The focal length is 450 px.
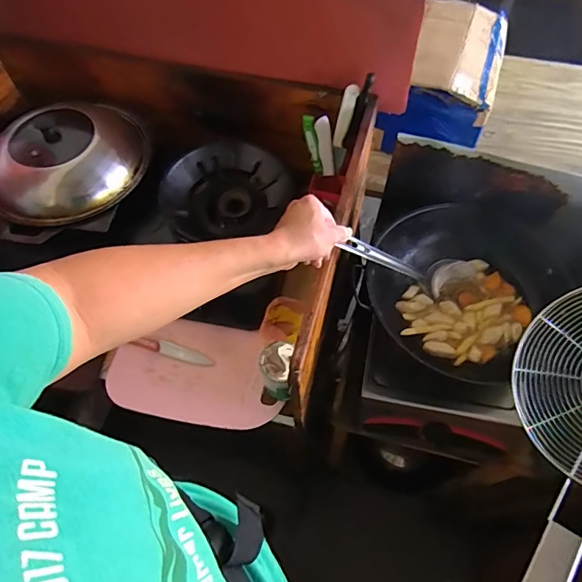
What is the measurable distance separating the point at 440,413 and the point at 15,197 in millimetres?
892

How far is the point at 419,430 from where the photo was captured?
75.8cm

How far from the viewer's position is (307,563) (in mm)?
1318

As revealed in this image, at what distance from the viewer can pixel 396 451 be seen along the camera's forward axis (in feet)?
4.330

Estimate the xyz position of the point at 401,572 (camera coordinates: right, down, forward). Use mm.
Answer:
(323, 820, 1271)

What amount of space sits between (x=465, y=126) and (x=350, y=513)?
1129 mm

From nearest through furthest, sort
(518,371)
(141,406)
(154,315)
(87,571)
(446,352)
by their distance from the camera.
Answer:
(87,571), (154,315), (518,371), (446,352), (141,406)

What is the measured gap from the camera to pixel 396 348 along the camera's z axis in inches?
32.56

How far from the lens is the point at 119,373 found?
2.812 ft

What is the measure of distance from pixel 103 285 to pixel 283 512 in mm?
1164

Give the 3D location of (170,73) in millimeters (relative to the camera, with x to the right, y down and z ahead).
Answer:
(-248, -449, 944)

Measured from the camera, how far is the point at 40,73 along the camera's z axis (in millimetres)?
1068

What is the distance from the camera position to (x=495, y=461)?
76.9 cm

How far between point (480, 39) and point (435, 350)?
783 millimetres

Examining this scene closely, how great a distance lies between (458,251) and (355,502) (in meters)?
0.914

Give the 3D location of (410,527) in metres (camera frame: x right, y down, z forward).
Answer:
(0.356, 0.702, 1.298)

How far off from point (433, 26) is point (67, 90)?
0.875 m

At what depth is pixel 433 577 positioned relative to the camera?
1242 millimetres

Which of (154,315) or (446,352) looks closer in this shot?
(154,315)

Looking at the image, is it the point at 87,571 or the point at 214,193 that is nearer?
the point at 87,571

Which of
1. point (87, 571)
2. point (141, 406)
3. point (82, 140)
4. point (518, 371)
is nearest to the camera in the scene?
point (87, 571)

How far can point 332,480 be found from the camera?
136.3 cm
